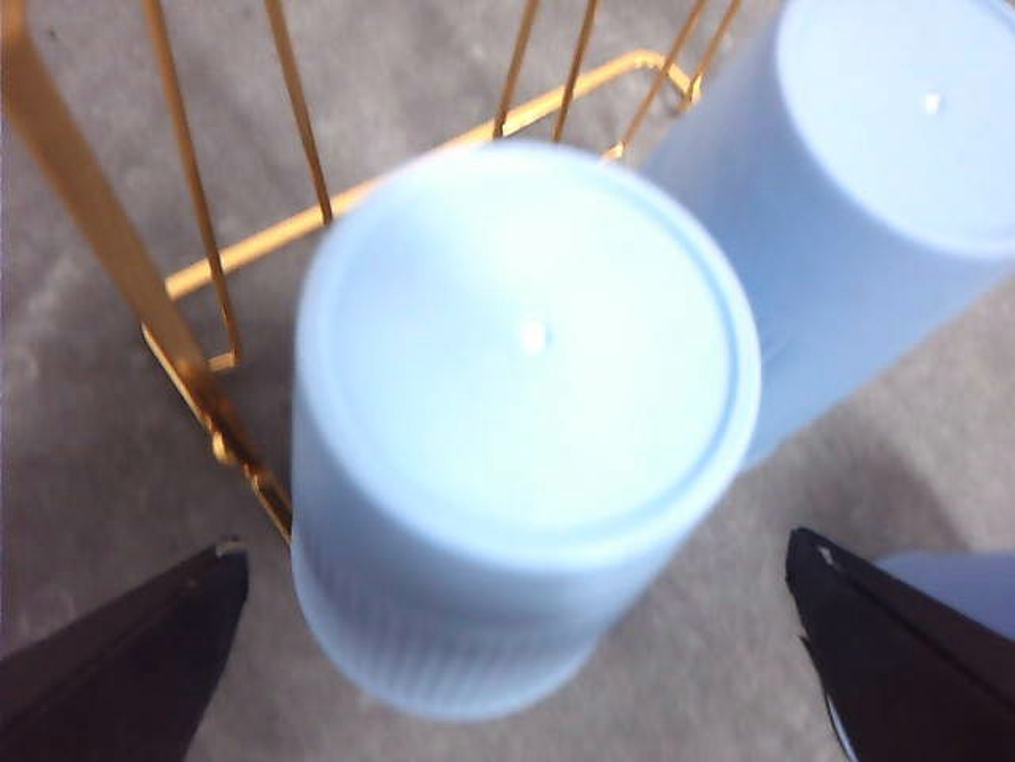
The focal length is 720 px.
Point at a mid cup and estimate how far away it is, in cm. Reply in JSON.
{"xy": [888, 175], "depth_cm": 10.6}
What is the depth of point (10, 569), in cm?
20.2
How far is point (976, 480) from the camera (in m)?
0.27
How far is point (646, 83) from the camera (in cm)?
30.9
